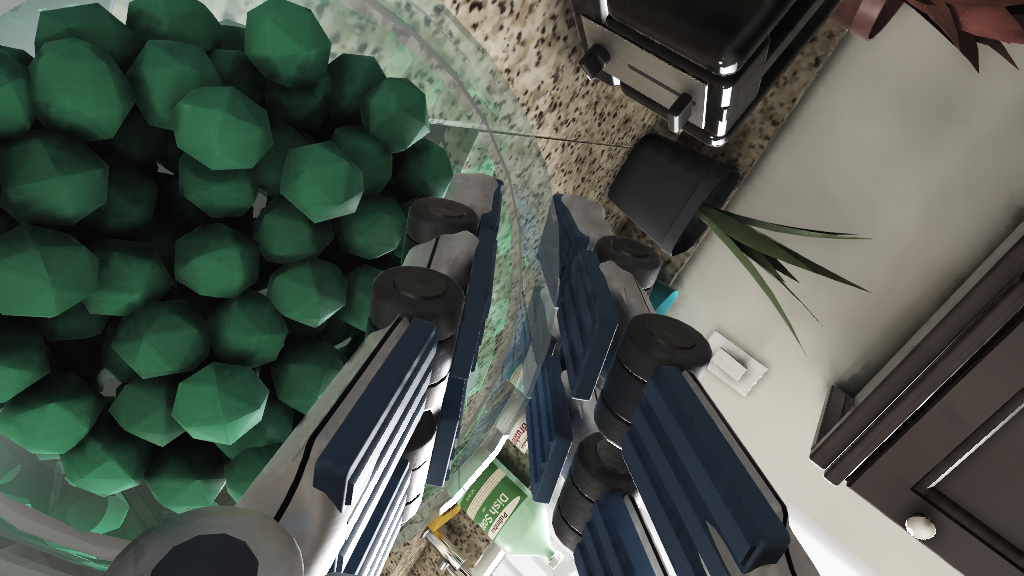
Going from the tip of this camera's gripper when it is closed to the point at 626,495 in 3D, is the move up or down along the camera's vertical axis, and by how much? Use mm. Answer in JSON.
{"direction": "down", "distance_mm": 34}

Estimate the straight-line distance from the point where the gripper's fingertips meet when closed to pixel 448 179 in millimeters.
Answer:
48

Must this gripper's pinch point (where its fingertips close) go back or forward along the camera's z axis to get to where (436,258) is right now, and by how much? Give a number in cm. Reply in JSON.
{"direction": "back", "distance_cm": 4.0}

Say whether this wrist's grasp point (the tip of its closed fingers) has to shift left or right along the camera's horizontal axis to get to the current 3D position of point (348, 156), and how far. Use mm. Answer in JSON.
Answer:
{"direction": "left", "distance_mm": 42}

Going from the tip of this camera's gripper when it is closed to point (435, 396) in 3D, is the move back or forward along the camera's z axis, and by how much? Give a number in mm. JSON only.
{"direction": "back", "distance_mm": 49}

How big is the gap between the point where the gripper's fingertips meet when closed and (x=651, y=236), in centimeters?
89.0

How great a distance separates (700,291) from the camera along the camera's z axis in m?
1.183

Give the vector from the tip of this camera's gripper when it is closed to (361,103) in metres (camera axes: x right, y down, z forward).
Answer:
(-0.039, -0.051, 0.006)

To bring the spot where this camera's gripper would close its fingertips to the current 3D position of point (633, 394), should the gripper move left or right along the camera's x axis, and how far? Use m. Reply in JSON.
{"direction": "right", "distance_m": 0.020}

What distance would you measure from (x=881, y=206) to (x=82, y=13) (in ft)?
3.711

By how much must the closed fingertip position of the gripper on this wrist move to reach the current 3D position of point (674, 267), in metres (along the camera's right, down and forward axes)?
(0.322, -0.044, 1.032)

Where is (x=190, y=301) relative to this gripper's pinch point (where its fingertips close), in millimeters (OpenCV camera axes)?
(-82, 1, 3)

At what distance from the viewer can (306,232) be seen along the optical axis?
0.488ft

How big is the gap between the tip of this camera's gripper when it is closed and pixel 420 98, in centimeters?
5.9

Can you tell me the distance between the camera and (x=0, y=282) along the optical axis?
0.110m

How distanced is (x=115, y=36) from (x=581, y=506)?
136 millimetres

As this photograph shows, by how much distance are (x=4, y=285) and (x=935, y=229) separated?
1.163 m

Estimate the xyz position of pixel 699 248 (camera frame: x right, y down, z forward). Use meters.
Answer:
(0.369, -0.078, 1.171)

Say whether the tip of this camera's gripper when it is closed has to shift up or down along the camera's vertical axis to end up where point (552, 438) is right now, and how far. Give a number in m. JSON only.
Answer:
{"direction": "down", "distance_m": 0.027}

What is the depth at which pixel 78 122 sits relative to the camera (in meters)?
0.119
